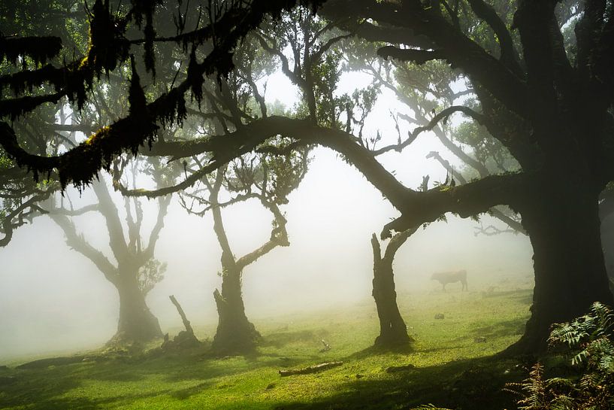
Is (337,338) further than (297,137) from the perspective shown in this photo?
Yes

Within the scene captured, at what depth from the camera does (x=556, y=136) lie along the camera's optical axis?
40.9 feet

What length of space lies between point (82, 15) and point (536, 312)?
28.9 metres

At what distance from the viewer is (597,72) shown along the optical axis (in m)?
12.9

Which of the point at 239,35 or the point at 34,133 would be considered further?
the point at 34,133

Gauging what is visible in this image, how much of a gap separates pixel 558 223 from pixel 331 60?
465 inches

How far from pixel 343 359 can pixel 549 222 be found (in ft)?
31.8

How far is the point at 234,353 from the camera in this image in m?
21.3

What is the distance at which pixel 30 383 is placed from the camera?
18.0 m

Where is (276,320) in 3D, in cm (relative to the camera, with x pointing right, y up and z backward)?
(-300, -1153, -3569)

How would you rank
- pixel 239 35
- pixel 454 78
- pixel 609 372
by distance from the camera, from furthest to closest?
pixel 454 78 → pixel 239 35 → pixel 609 372

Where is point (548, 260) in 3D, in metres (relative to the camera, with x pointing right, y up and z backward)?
(8.27, -1.91, -12.27)

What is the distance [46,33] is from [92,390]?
63.3ft

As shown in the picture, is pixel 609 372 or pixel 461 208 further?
pixel 461 208

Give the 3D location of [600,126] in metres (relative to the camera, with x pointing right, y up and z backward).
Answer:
(10.81, 2.91, -13.21)

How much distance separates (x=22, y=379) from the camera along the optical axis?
19109 millimetres

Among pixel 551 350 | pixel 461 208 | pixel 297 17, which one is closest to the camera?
pixel 551 350

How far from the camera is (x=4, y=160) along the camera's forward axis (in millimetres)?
18359

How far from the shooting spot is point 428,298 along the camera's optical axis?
36.7m

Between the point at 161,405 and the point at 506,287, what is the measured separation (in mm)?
37951

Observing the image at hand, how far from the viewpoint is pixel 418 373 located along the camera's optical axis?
10.6m

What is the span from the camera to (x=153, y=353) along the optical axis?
2303cm

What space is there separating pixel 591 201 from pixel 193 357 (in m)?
20.4
